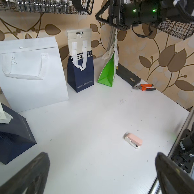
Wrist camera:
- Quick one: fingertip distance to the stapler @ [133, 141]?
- 375mm
